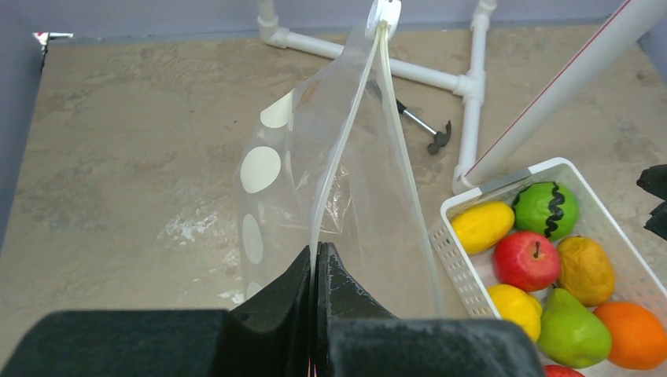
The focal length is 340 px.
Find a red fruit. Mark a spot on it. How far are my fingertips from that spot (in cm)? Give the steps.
Where the fingertips would meet: at (320, 247), depth ≈ 14.8 cm
Red fruit: at (526, 259), depth ≈ 40.9 cm
Ahead = object depth - fingertip depth = 40.9 - 14.8 = 26.1 cm
Right of the fingertips ≈ 23.7 cm
Down from the fingertips ≈ 5.9 cm
Distance = √(ahead² + right² + down²) = √(26.1² + 23.7² + 5.9²) = 35.7 cm
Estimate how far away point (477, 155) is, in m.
0.543
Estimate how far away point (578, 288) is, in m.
0.428
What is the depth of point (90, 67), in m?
0.544
